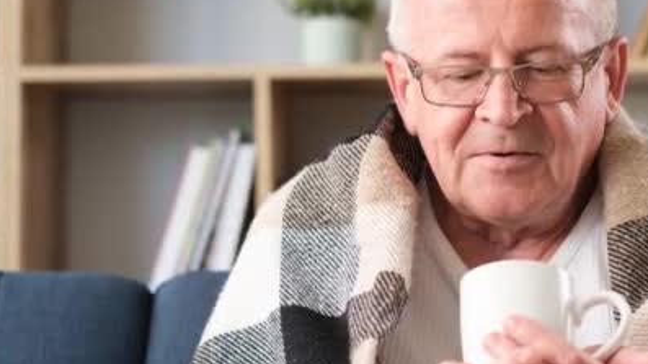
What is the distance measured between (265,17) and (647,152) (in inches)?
58.5

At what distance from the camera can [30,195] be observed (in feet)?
8.80

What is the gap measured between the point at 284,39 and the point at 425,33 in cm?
145

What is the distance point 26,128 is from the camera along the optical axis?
267 cm

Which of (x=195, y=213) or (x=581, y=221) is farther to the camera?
(x=195, y=213)

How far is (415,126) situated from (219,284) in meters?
0.33

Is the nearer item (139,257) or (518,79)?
(518,79)

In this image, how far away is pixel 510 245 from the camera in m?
1.56

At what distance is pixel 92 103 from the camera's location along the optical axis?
9.56 ft

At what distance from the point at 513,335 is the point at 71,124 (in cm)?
195

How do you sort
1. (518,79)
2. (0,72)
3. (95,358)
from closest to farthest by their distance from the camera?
1. (518,79)
2. (95,358)
3. (0,72)

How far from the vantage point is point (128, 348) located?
1676 millimetres

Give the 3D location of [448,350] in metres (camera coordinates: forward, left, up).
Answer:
(1.47, -0.13, -0.18)

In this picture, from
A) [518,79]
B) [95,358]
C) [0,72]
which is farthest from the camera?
[0,72]

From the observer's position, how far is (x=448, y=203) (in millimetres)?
1603

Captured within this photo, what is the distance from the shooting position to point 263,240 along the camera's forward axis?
62.1 inches

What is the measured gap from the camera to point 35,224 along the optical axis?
8.88 ft

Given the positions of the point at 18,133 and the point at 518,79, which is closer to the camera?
the point at 518,79

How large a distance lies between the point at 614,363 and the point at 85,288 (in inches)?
30.5

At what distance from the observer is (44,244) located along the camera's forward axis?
2768mm

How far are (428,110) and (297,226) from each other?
217mm

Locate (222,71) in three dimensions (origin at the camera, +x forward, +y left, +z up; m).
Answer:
(2.61, 0.19, 0.21)

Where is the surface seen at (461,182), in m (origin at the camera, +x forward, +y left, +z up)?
(1.45, -0.14, 0.00)
